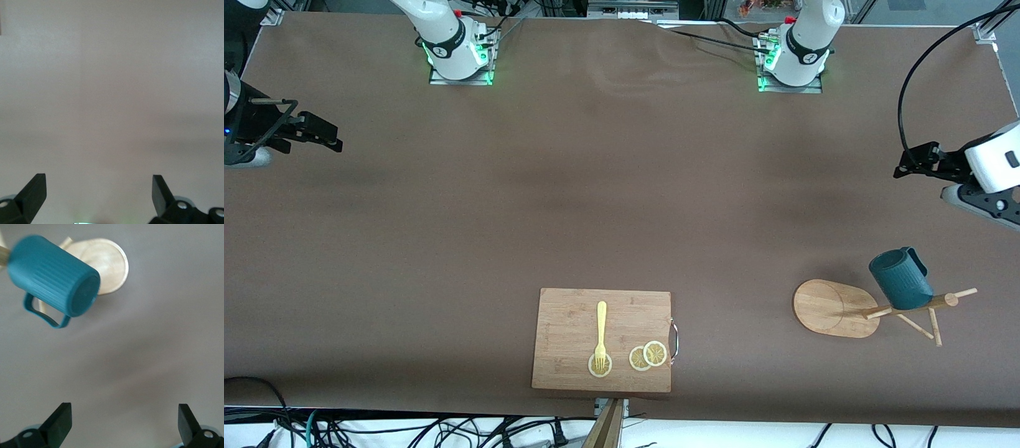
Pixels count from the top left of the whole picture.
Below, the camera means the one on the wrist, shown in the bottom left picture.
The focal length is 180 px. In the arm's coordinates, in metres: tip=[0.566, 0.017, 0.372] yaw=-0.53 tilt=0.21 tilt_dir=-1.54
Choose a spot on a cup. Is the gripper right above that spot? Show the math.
Cup: pixel (52, 277)
Going straight down, the gripper lands at: (119, 326)
Gap right in the picture ≈ -0.084 m
Gap up in the picture ≈ 0.120 m
Picture right, in the arm's axes = (cos(yaw), sin(yaw)) = (cos(-0.53), sin(-0.53)) = (0.863, -0.506)
Picture up, in the arm's axes = (-sin(yaw), cos(yaw)) = (0.506, 0.863)
Move = gap right × picture right + gap up × picture up = -0.084 × (0.863, -0.506) + 0.120 × (0.506, 0.863) = (-0.012, 0.146) m
Goal = tip + move = (0.566, 0.017) + (-0.012, 0.146) = (0.554, 0.163) m
Length of the move = √((-0.012)² + 0.146²) = 0.146 m
Lined up (within 0.02 m)? 0.146 ≥ 0.02, so no
